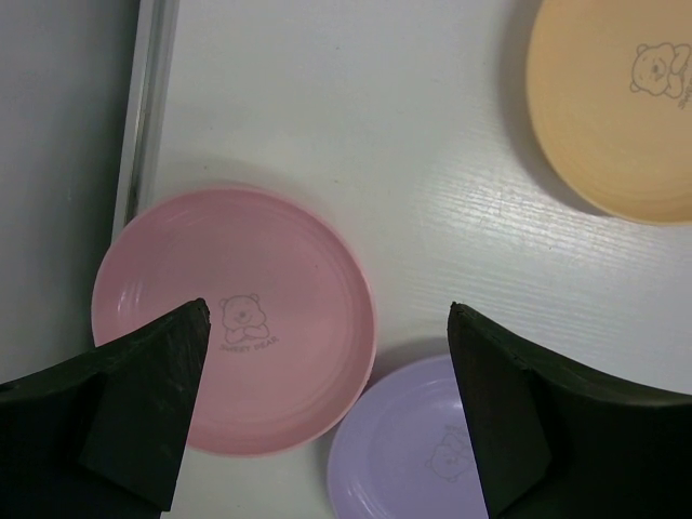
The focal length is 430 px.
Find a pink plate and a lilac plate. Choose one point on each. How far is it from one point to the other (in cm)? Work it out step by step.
Pink plate: pixel (282, 285), depth: about 31.2 cm
Lilac plate: pixel (402, 464), depth: about 33.2 cm
Difference across the image: about 16.8 cm
Depth difference = 33.2 - 31.2 = 2.0 cm
Distance = sqrt(difference across the image^2 + depth difference^2) = sqrt(16.8^2 + 2.0^2) = 16.9 cm
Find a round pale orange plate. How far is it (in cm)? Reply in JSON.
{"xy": [609, 75], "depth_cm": 28.0}
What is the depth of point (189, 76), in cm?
28.6
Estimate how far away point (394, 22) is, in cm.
27.9
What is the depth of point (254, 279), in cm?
31.1
